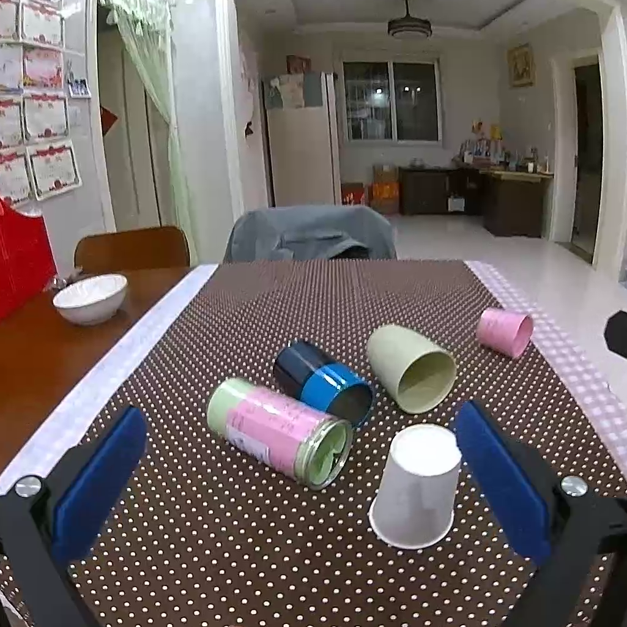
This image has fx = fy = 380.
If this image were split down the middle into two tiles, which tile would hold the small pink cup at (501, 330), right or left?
Right.
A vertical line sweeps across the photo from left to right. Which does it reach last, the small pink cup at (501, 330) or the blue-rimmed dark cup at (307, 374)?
The small pink cup.
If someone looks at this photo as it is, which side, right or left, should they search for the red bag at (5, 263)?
Left.
